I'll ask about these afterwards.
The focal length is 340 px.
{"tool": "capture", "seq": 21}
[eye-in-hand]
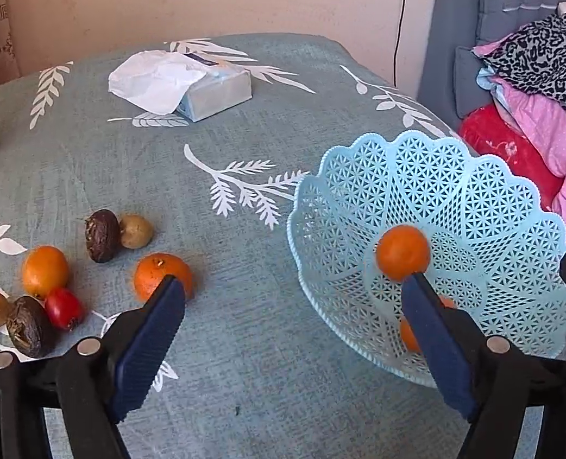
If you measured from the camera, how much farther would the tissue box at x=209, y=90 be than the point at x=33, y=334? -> 18.7 cm
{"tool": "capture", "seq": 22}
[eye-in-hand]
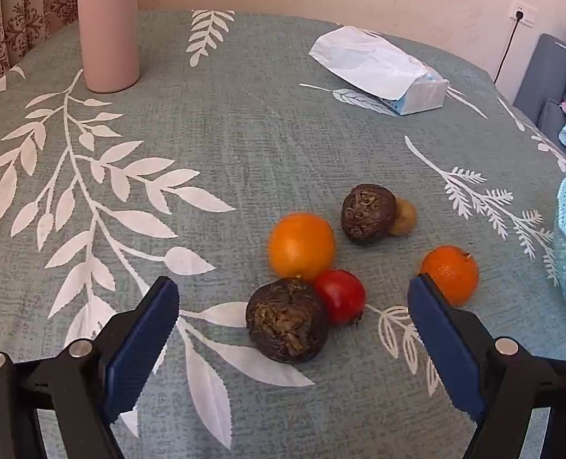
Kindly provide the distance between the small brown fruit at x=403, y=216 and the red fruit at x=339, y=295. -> 8.3 cm
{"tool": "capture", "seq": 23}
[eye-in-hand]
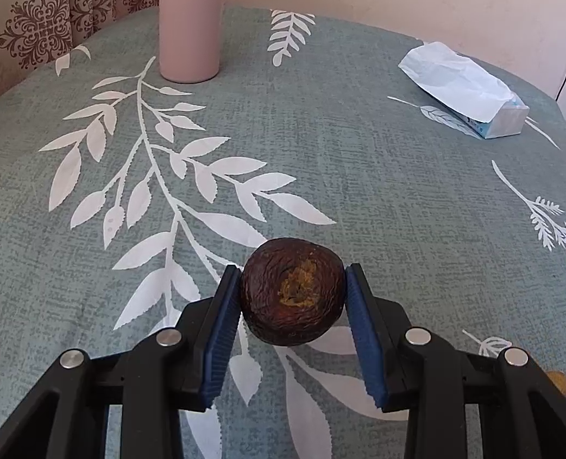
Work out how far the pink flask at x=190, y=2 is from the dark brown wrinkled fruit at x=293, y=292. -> 27.0 cm
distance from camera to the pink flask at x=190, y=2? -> 24.1 cm
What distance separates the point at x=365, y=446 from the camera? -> 11.9 cm
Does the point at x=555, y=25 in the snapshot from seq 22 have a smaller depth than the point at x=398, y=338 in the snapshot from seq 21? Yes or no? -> no
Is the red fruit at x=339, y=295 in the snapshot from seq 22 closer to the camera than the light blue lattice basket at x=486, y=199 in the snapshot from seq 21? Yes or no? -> yes
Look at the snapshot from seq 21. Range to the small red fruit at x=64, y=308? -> 18.4 cm
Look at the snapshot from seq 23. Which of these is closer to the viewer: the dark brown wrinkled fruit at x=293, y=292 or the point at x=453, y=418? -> the point at x=453, y=418
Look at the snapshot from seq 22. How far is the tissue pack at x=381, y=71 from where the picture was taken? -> 31.8 cm
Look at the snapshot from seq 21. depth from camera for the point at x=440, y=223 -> 27.1 cm
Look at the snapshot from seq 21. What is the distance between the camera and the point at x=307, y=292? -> 16.6 cm
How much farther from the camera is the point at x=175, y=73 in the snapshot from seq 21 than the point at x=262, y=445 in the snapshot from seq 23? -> 21.7 cm
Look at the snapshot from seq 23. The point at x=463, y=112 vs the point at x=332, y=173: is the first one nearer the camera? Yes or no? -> no
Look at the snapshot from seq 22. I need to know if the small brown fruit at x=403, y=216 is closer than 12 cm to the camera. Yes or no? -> no
